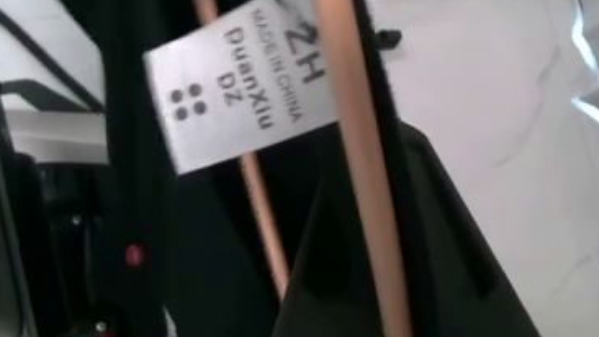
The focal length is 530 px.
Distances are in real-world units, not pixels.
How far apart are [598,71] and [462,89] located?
40.8 cm

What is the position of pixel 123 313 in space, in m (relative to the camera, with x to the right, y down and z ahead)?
(-0.255, 0.210, 0.798)

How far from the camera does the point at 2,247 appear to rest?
327 mm

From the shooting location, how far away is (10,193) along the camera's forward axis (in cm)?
34.3

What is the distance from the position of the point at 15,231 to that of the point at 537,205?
3.848 feet

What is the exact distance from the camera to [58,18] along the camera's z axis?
1.05m

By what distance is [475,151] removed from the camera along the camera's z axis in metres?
1.23

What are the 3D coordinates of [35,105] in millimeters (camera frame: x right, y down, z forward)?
(-404, -98, 836)

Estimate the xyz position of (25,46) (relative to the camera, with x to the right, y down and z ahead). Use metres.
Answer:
(-0.519, -0.232, 1.029)

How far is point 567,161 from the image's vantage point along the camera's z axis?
4.204 feet

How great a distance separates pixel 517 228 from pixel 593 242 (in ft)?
0.70

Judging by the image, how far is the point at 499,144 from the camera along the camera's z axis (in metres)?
1.25

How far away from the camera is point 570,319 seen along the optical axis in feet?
3.96

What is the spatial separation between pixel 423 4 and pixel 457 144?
355 mm

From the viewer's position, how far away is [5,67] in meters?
1.01

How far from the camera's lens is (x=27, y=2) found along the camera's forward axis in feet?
3.43
